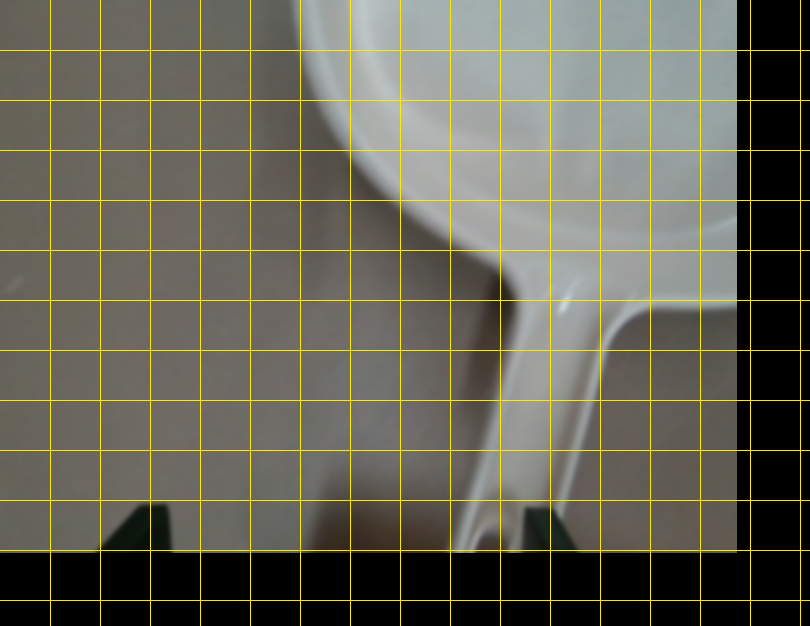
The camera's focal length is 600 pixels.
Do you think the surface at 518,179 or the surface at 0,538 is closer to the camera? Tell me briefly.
Looks like the surface at 518,179.
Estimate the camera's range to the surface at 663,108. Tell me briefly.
Roughly 226 mm.
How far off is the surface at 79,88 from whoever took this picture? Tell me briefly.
Close to 255 mm.
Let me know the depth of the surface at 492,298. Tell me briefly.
It's about 251 mm away.
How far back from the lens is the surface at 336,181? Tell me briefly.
It's 250 mm away.
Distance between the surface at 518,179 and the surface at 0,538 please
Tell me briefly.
314 mm
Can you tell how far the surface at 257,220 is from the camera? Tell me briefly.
It's about 257 mm away.
